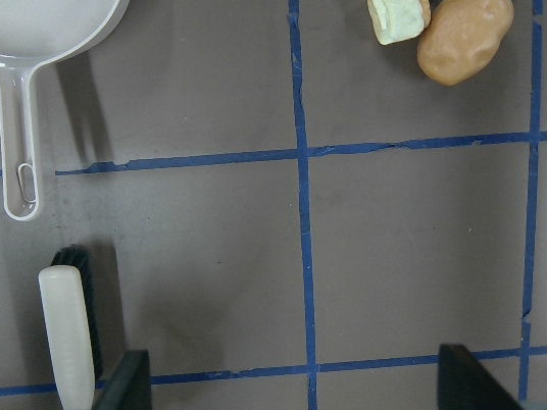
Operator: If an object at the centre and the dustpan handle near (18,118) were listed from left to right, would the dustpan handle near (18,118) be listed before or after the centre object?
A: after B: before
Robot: B
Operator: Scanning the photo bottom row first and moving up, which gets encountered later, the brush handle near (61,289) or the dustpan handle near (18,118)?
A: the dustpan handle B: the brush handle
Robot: A
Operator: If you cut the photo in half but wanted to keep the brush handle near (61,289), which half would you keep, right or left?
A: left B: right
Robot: A
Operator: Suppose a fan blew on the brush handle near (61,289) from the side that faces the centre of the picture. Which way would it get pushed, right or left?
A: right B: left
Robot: B
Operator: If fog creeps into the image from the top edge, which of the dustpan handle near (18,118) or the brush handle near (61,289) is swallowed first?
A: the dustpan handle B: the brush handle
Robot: A
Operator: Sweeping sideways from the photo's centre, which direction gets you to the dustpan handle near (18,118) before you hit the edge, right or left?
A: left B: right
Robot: A
